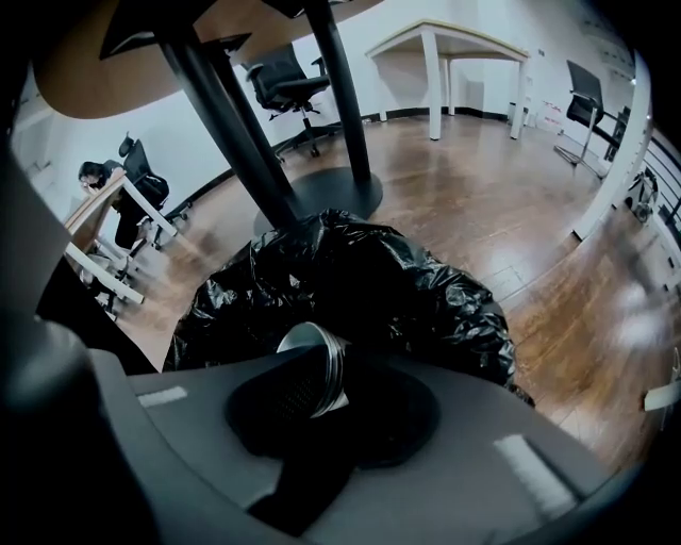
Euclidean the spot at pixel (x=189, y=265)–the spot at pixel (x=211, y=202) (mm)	758
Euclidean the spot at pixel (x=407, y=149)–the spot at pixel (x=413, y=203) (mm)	526
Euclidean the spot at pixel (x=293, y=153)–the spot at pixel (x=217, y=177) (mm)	936
